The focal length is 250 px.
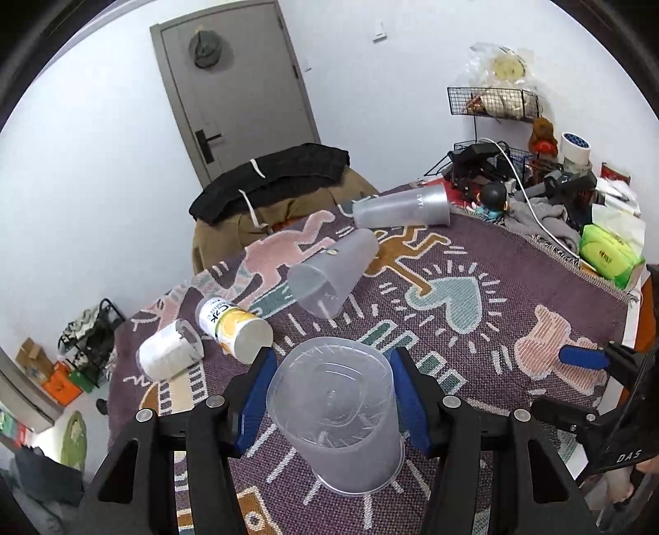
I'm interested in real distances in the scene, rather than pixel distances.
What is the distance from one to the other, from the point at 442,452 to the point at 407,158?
1250 mm

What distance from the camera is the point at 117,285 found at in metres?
1.329

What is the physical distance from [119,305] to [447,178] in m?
2.095

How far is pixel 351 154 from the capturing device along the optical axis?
4.701ft

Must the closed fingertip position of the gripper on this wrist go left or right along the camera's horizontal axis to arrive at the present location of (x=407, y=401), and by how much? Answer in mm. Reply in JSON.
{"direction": "right", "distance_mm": 30}

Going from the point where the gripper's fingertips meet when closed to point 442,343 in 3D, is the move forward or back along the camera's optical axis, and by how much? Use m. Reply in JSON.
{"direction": "forward", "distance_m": 0.146}

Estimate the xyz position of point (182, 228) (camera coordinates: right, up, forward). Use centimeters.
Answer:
(-99.8, 38.6, 145.7)

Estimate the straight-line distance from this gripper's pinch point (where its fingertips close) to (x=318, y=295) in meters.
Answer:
0.202

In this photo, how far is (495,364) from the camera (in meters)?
0.231

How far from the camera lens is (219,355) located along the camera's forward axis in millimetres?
343

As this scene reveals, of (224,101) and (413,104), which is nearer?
(413,104)

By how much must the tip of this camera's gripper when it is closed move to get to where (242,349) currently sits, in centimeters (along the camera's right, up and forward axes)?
(-10.9, -4.4, 16.2)

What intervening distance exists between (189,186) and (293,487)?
5.514ft

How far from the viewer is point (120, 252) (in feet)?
4.119

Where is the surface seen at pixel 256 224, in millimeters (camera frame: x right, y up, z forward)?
(-208, 171, 669)

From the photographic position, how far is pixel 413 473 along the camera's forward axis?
17.6 centimetres

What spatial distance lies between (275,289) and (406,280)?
0.717 feet

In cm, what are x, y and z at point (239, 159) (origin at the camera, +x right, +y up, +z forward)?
(-60.5, 83.2, 144.3)

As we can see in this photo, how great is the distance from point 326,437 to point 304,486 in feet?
0.489

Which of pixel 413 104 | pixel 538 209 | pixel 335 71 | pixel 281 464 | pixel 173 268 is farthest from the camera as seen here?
pixel 173 268

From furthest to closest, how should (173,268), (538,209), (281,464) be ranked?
1. (173,268)
2. (538,209)
3. (281,464)

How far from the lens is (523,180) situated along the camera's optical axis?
50.1cm

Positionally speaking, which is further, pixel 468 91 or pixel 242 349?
pixel 468 91

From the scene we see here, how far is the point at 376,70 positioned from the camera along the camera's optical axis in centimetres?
84.2

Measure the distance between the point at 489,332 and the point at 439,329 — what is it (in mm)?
65

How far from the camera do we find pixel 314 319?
0.358 m

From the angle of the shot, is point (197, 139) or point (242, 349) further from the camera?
point (197, 139)
